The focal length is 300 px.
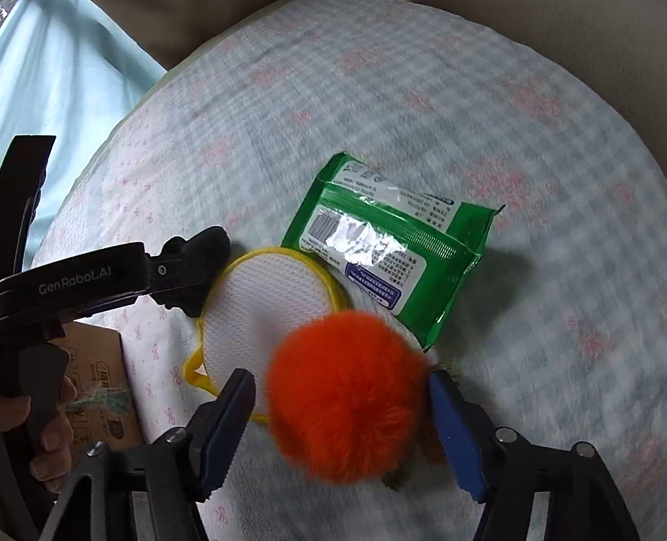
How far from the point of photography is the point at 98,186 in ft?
1.363

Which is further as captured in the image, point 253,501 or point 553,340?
point 253,501

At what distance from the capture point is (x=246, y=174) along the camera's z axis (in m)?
0.240

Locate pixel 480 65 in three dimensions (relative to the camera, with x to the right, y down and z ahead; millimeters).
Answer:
(122, -179, 186)

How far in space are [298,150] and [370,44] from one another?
156 mm

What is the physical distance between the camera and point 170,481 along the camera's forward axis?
0.050 meters

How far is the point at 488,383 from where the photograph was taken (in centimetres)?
12.8

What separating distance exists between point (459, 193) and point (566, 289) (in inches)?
3.37

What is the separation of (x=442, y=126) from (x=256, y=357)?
0.199 meters

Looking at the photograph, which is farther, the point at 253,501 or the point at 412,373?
the point at 253,501

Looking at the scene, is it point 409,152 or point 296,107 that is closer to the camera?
point 409,152

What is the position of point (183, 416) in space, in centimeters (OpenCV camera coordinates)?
(-12.4, 11.6, 20.0)

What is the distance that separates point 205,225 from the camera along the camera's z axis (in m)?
0.244

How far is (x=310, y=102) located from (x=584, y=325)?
0.270 m

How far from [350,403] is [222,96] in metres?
0.375

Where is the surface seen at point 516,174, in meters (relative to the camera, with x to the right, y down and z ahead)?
(0.115, -0.064, 0.156)

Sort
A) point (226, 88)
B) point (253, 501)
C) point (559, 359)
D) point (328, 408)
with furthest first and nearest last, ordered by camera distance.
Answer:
1. point (226, 88)
2. point (253, 501)
3. point (559, 359)
4. point (328, 408)

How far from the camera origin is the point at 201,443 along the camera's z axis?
0.215ft

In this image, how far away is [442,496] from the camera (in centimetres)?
11.5

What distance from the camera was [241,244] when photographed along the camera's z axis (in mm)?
220

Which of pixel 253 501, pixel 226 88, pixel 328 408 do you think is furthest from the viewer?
pixel 226 88

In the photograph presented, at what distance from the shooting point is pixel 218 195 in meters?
0.248

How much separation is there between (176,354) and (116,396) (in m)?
0.096
